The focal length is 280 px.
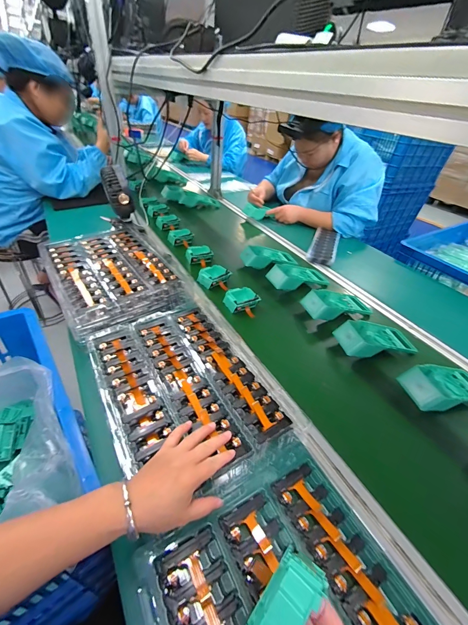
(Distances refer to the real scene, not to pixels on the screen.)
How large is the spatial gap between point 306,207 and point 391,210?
1.166 metres

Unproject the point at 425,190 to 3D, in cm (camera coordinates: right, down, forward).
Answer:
(152.0, -96.3, 223.0)

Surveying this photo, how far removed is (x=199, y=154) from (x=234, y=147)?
0.253 metres

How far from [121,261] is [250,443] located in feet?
1.823

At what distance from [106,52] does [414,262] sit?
1353 mm

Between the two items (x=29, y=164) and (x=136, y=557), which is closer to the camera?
(x=136, y=557)

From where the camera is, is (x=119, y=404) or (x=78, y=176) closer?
(x=119, y=404)

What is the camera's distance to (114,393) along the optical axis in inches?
18.97

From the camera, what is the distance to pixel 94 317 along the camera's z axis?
58.8cm

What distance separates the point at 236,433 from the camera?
43.9 centimetres

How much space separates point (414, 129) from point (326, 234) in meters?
1.007

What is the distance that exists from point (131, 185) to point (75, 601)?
147.3 centimetres

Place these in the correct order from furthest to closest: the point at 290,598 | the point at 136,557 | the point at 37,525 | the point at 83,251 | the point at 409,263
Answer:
the point at 409,263 → the point at 83,251 → the point at 136,557 → the point at 37,525 → the point at 290,598

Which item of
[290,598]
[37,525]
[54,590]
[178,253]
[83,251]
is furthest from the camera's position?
[178,253]

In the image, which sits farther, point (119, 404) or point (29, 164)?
point (29, 164)

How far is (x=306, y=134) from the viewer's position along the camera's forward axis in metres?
1.184

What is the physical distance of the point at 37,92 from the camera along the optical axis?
113.8 centimetres

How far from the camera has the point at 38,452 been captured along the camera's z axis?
0.480m

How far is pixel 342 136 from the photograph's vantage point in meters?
1.183

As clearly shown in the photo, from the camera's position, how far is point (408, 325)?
761 mm

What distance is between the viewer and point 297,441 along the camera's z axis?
1.493 ft

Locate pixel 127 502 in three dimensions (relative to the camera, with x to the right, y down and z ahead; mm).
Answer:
(-118, 210, 311)

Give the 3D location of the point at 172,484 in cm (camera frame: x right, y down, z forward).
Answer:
(-7.3, 20.5, 33.6)
